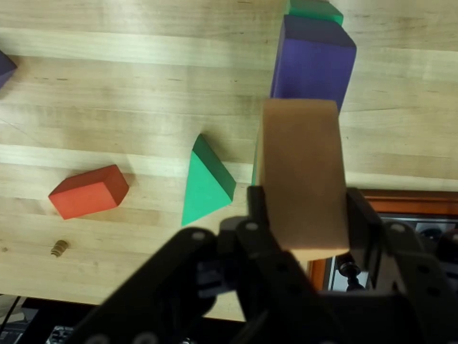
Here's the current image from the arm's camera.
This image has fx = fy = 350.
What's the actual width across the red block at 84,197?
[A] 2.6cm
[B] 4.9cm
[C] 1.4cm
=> B
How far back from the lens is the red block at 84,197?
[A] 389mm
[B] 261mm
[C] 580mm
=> A
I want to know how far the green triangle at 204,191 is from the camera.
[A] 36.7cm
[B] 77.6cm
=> A
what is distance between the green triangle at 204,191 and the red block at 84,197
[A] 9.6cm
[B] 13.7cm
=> B
